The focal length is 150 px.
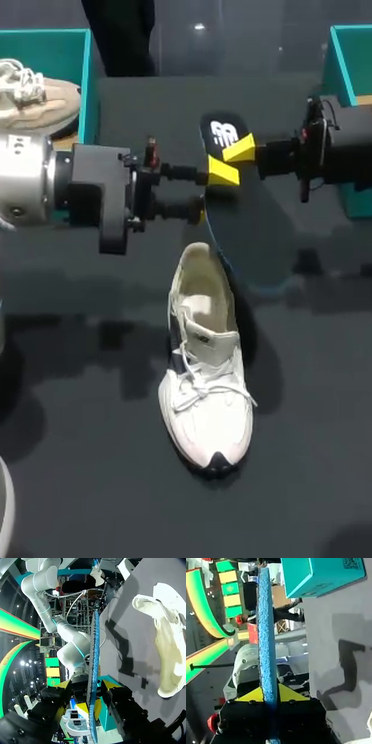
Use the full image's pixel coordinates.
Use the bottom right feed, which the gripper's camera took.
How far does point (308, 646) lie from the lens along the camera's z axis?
932mm

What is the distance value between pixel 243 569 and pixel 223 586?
6162 mm

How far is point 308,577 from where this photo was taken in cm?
29.7

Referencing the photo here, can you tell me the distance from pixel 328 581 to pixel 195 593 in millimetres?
7519

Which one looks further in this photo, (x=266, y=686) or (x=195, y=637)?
(x=195, y=637)

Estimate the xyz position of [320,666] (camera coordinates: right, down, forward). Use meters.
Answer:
(0.207, 0.079, 0.754)

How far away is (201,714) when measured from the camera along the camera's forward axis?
665.2cm

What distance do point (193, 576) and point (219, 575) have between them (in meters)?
1.324

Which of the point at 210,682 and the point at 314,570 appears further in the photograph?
the point at 210,682

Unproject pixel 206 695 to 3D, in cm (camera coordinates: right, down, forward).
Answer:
(-349.8, 231.3, 675.6)

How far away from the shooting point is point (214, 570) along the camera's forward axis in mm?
6439

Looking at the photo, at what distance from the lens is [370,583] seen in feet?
0.904

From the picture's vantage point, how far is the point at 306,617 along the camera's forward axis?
34.55 inches

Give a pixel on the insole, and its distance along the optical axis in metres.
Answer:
(265, 630), 0.088 metres

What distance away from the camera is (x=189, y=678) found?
6.025 metres

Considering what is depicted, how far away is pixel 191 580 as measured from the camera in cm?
575.6

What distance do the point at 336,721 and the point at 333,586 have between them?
21.34 inches

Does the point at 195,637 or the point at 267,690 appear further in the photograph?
the point at 195,637
